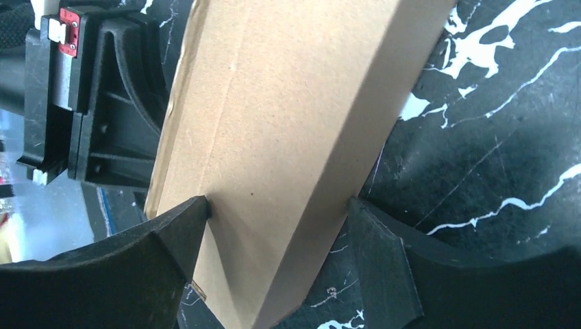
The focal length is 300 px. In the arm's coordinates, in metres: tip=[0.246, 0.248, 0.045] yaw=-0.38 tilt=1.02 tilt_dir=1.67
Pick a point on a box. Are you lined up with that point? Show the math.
Box: pixel (274, 102)
Spot straight below the gripper: (275, 202)
Gap right in the picture ≈ 0.017 m
Gap up in the picture ≈ 0.044 m
Picture right, in the arm's axes = (cos(yaw), sin(yaw)) = (cos(-0.38), sin(-0.38)) = (0.929, -0.371)
Picture up, in the arm's axes = (-sin(yaw), cos(yaw)) = (0.371, 0.929)
Move = gap right × picture right + gap up × picture up = 0.017 × (0.929, -0.371) + 0.044 × (0.371, 0.929) = (0.032, 0.035) m
Goal = tip + move = (0.246, 0.248) + (0.032, 0.035) = (0.278, 0.283) m
Length of the move = √(0.032² + 0.035²) = 0.047 m
Lined up (within 0.02 m)? 0.047 ≥ 0.02, so no
